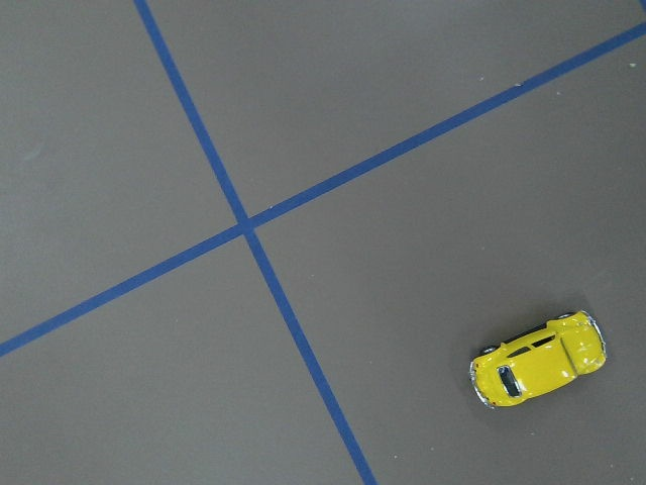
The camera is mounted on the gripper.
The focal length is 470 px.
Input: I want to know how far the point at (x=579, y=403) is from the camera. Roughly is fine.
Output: 40 centimeters
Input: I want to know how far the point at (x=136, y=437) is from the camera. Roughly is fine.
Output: 40 centimeters
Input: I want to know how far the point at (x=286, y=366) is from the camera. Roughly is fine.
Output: 40 centimeters
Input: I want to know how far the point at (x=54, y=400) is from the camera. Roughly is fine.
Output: 40 centimeters
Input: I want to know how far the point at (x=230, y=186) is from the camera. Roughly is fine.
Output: 41 centimeters
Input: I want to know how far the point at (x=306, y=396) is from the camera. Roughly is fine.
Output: 40 centimeters
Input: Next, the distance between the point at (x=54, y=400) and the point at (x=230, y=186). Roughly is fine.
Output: 24 centimeters
